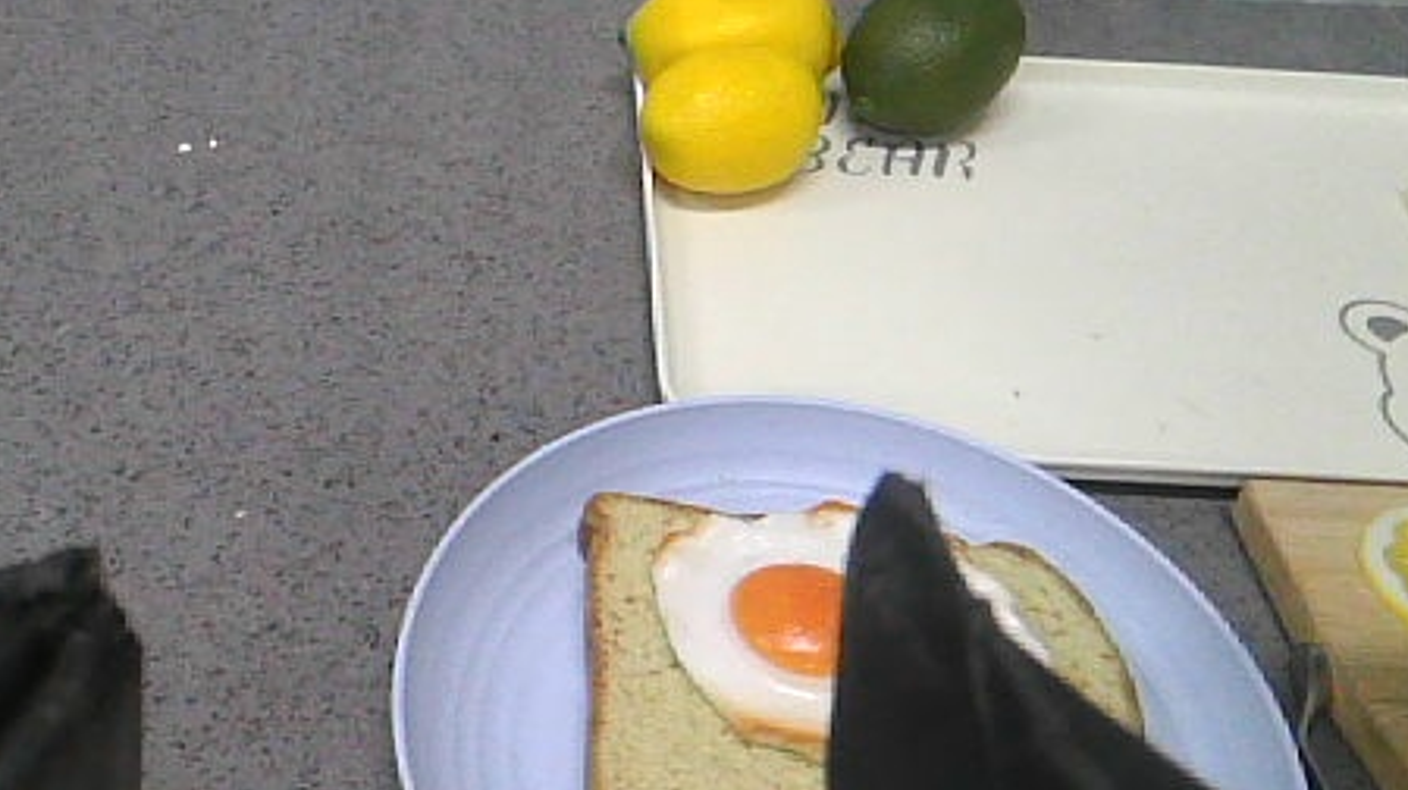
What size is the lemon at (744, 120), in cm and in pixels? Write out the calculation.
Real size: about 6.9 cm
Opposite edges: (641, 120), (820, 120)
Apparent size = 820 - 641 = 179 px
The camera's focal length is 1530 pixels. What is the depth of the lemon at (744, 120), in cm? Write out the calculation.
Distance = focal length * real size / apparent size = 1530 * 6.9 / 179 = 59.0 cm
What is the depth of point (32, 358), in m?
0.519
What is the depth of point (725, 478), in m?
0.468
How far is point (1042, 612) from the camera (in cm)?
41.7
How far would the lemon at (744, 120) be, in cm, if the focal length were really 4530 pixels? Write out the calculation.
Distance = focal length * real size / apparent size = 4530 * 6.9 / 179 = 174.6 cm
